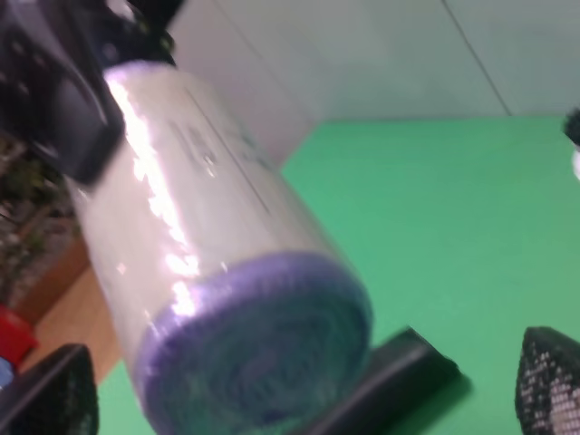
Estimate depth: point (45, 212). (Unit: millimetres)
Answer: 3304 millimetres
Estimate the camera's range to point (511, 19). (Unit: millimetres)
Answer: 528 millimetres
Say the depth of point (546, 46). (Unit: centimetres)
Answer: 52.2 centimetres
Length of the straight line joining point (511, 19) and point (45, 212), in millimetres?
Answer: 3242 millimetres
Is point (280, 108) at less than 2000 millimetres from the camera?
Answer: Yes
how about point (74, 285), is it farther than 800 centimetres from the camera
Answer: No
